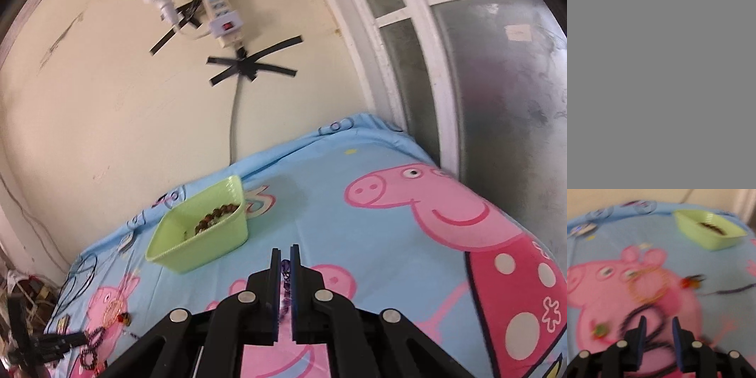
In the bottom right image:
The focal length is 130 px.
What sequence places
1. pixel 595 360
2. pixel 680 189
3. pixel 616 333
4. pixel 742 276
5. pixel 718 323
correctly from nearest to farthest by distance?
pixel 595 360 < pixel 616 333 < pixel 718 323 < pixel 742 276 < pixel 680 189

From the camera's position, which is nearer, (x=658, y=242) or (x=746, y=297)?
(x=746, y=297)

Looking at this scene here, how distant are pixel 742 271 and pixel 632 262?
0.24 metres

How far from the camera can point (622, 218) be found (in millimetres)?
355

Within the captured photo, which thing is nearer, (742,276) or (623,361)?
(623,361)

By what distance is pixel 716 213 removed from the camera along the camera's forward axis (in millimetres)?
480

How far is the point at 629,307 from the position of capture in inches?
6.45

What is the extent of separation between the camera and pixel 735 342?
14.3 centimetres

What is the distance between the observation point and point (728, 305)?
0.18 meters

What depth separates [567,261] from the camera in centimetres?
21.0

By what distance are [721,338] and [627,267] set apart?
18.7 cm

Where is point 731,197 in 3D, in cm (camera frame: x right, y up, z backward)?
(38.1, 47.6, -48.0)

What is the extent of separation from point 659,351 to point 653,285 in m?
0.10

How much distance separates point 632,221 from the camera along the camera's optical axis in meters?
0.34

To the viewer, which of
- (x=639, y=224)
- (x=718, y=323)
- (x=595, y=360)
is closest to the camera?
(x=595, y=360)

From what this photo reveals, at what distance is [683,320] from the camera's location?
16.0 centimetres

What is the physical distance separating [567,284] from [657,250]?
0.19 metres

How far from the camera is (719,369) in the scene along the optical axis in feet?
0.19

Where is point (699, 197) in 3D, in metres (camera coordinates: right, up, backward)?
(0.169, 0.384, -0.442)

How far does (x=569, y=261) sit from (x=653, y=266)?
180mm

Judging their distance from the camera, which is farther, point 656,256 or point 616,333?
point 656,256

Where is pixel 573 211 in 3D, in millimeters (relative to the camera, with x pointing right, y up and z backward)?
(-286, 245, -288)

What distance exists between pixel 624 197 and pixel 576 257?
0.27m
